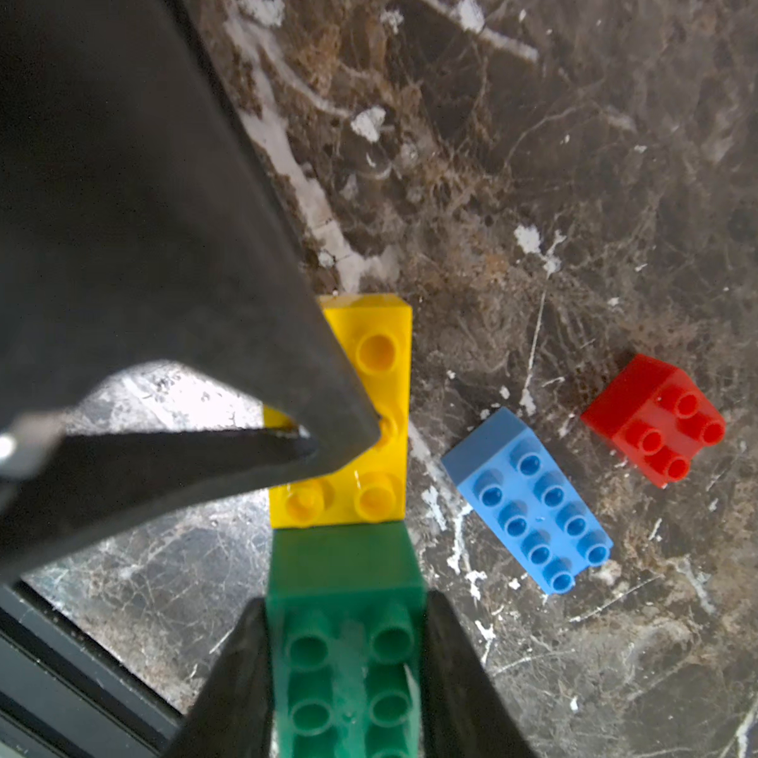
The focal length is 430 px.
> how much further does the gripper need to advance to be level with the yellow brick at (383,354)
1.6 centimeters
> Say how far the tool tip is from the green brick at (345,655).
1.0 centimeters
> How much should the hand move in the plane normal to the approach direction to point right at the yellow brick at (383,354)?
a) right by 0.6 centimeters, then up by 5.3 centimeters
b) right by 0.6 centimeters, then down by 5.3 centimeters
a
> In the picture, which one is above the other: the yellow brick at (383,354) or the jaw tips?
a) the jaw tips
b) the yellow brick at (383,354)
b
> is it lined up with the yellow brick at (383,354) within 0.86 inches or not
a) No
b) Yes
a
